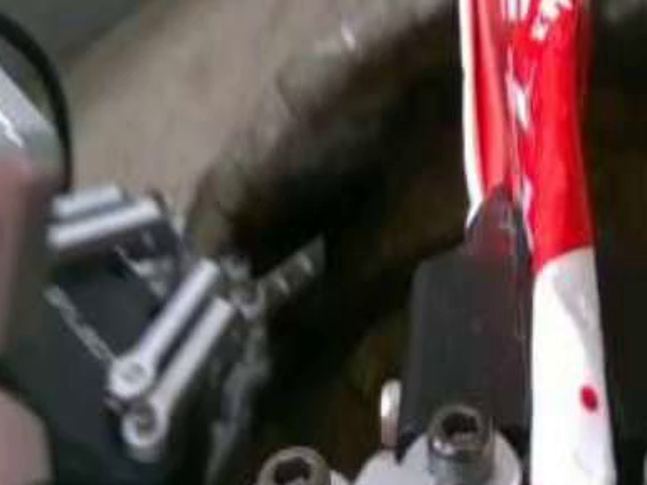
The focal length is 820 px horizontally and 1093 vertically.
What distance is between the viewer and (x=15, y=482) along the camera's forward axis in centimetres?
27.9

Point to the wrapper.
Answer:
[540,126]

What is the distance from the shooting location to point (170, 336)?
0.32 meters

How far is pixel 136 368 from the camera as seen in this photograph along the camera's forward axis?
1.016 feet

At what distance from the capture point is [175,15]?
1042 mm

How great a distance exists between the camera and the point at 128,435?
0.30 meters
